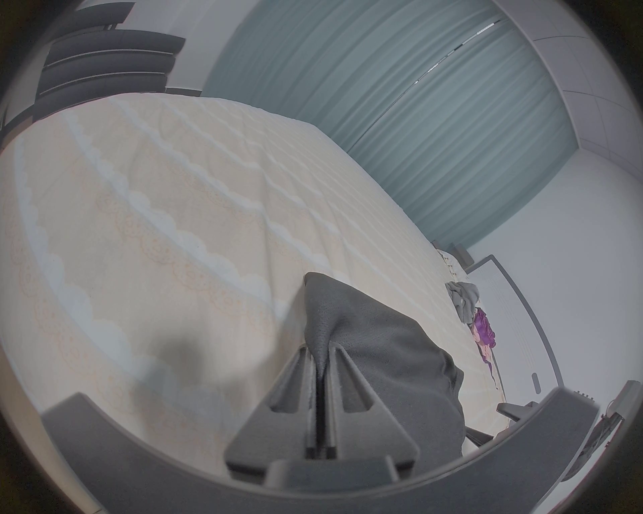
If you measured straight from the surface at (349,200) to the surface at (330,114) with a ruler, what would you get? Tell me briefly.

Looks like 132 cm.

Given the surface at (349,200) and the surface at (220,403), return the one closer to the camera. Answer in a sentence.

It looks like the surface at (220,403) is nearer.

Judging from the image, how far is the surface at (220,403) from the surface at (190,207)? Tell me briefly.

Around 14 cm, point to point.

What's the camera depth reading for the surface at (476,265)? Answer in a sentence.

I'd estimate 139 cm.

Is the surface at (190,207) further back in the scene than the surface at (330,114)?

no

